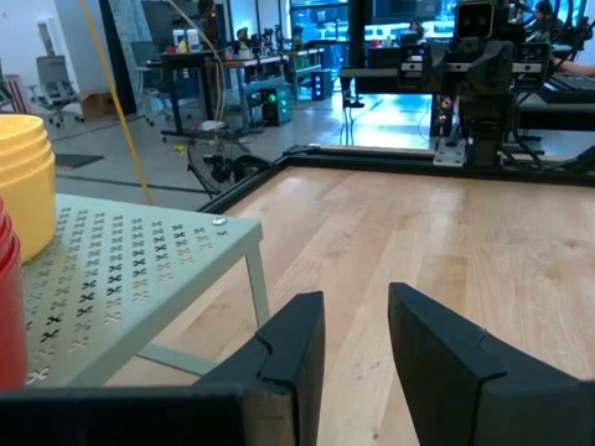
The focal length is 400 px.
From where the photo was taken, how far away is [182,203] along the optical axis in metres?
2.841

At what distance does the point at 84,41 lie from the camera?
4774 mm

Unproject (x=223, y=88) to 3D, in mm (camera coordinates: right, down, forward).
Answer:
(-664, -1216, 3670)

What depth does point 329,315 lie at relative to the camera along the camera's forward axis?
1.220ft

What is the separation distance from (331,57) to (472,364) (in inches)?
206.38

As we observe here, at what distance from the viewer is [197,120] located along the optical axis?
3985mm

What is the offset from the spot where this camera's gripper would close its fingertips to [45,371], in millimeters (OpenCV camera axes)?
(-106, 33, 38)

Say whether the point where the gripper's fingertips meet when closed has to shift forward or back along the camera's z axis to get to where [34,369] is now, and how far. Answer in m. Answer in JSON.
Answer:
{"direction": "forward", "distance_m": 0.039}

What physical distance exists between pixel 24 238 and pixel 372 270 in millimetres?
318

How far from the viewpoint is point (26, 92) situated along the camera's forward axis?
4577 mm

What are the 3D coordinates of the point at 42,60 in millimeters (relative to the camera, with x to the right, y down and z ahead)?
(-2801, -1795, 4517)

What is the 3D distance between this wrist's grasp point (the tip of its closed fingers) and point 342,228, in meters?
0.427

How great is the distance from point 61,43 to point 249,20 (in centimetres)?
220.7

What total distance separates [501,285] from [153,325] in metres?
0.343

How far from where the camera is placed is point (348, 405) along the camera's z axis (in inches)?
11.01

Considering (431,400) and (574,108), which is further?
(574,108)

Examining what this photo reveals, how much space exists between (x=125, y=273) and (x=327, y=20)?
4.843 meters

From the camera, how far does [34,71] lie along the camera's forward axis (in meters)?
4.585

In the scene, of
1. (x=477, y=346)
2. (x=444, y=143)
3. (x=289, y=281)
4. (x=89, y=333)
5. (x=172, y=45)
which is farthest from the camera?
(x=172, y=45)

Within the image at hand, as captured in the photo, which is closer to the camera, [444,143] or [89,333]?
[89,333]

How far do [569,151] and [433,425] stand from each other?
2.953ft

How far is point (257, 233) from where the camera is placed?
0.805 ft

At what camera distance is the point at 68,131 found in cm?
510.4

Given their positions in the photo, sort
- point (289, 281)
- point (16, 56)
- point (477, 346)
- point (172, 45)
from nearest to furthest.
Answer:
1. point (477, 346)
2. point (289, 281)
3. point (172, 45)
4. point (16, 56)

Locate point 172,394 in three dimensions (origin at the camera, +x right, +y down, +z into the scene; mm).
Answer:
(-11, 15, 36)

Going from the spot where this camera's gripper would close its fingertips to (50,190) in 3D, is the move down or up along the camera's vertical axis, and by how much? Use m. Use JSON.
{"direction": "up", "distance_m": 0.039}

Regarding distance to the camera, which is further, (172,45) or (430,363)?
(172,45)
